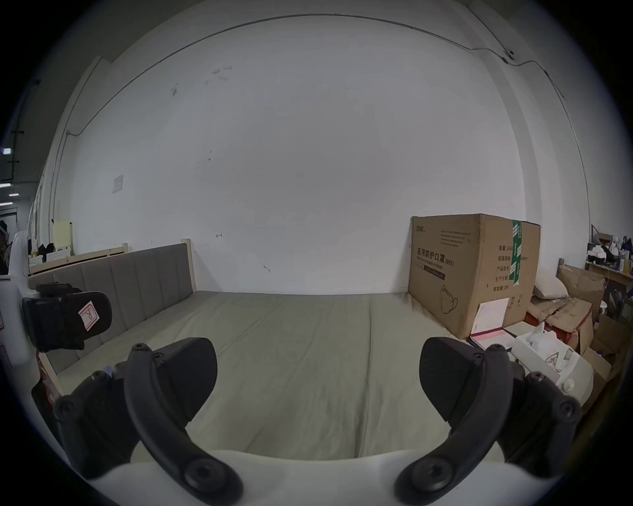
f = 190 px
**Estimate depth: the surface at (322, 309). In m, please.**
0.941

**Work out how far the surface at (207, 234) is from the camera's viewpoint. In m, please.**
1.142

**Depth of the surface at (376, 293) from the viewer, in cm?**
114.5

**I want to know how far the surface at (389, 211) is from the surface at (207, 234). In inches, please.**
47.4

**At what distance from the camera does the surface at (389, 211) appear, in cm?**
108.9

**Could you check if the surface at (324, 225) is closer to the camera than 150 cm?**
yep

